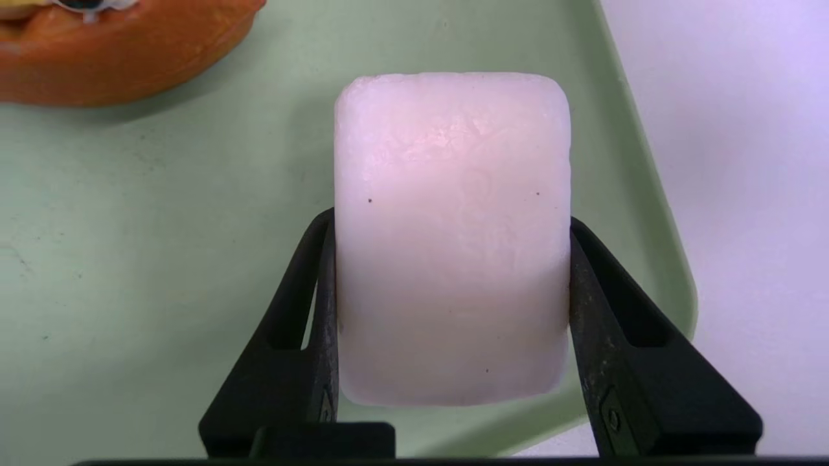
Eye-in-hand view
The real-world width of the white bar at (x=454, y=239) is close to 63 millimeters.
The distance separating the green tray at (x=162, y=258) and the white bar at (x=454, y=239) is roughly 106 millimeters.
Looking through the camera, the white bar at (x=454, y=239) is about 108 millimeters away.
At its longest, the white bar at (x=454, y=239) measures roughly 89 millimeters.
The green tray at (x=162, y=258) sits 146 millimeters from the camera.
